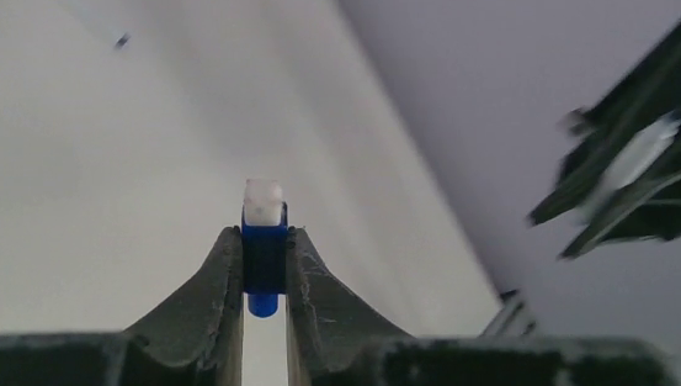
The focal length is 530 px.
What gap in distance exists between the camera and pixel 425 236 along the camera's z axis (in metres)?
0.662

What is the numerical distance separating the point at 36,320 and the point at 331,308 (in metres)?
0.259

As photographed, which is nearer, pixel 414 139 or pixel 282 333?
pixel 282 333

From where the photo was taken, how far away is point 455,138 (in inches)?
30.33

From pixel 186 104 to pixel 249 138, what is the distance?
7.0 centimetres

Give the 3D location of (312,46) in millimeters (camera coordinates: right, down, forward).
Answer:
(-37, -184, 661)

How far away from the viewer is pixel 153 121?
0.408m

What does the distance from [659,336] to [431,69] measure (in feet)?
1.440

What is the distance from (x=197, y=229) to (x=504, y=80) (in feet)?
1.616

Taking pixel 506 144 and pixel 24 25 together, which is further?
pixel 506 144

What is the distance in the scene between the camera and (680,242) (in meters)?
0.669

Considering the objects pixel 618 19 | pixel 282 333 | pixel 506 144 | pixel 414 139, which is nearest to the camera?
pixel 282 333

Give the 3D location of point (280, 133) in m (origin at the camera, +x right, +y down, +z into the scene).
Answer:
(-0.062, -0.060, 0.530)

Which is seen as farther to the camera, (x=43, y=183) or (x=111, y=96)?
(x=111, y=96)

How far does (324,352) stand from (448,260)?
62.7 cm

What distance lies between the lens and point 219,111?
475mm

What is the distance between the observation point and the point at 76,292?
30.4 centimetres

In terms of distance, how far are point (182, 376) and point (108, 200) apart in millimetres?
337

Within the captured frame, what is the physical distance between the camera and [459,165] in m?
0.776

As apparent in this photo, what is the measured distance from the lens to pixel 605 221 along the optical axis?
225 millimetres

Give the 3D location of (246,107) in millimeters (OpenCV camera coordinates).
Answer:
(-92, -83, 507)

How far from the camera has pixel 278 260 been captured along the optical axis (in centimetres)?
13.2

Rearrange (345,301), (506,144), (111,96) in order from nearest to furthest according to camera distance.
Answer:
1. (345,301)
2. (111,96)
3. (506,144)
